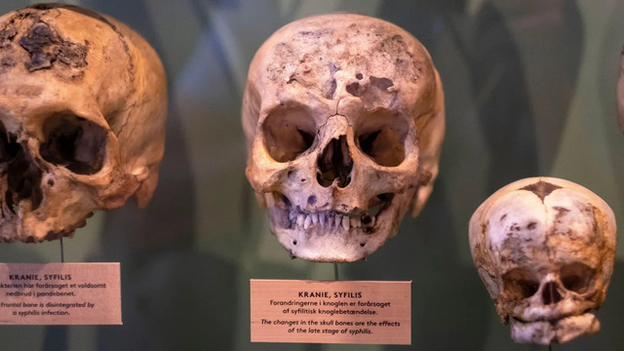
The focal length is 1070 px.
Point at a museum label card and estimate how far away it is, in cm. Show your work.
Pixel: (330, 312)
Endpoints: (252, 310), (409, 314)
Apparent span = √((409 − 252)² + (314 − 310)²) = 157 px
Real span ≈ 12.0 cm
Depth = focal length × real span ÷ apparent span = 1070 × 12.0 ÷ 157 = 81.8 cm
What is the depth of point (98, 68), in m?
0.783
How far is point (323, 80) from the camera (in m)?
0.770
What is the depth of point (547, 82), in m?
0.913
